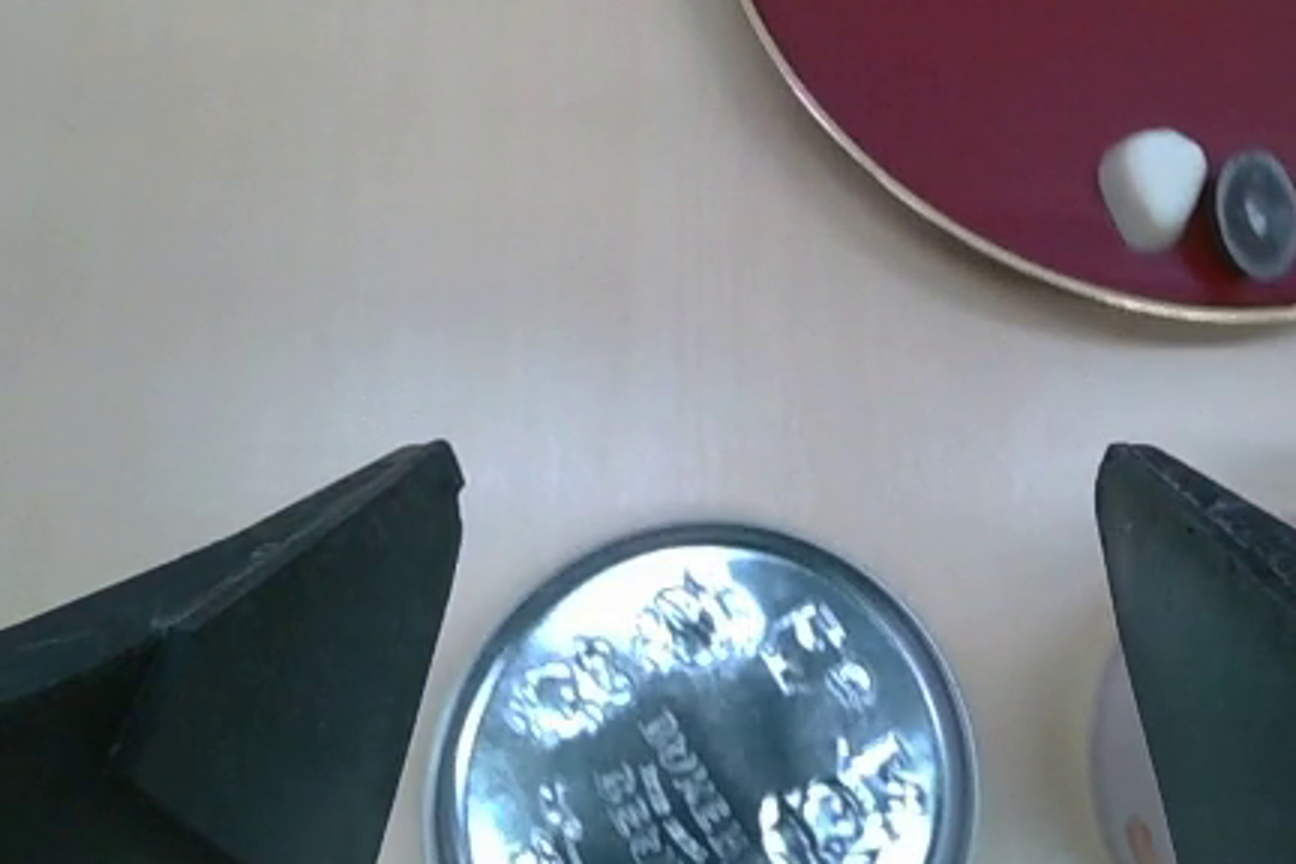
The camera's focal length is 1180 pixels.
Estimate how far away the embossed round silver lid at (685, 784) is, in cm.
30.4
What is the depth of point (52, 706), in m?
0.074
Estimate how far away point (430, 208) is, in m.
0.329
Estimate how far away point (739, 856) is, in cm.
30.0
